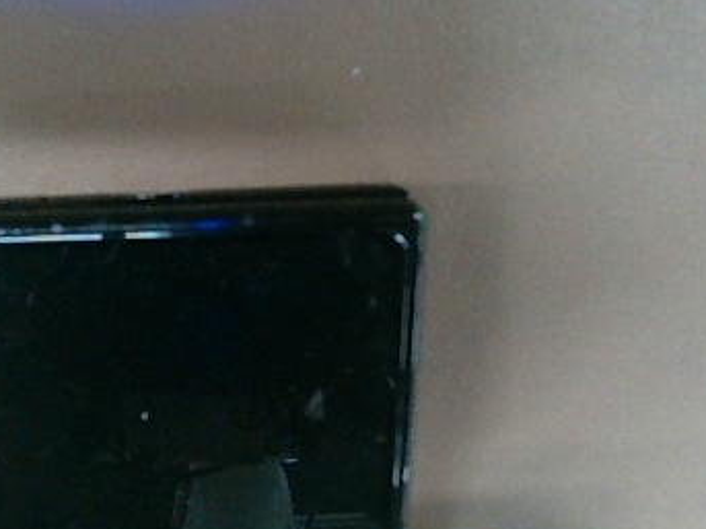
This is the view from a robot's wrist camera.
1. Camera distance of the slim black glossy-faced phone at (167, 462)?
Approximately 11.5 centimetres.
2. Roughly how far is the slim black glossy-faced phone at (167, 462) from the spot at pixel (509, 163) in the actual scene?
Straight line: 6.5 centimetres.
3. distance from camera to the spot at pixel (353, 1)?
The spot at pixel (353, 1) sits about 10.3 centimetres away.
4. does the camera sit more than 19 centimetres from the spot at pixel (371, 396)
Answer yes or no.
No
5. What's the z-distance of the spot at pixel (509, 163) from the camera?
It's about 11.5 centimetres away.
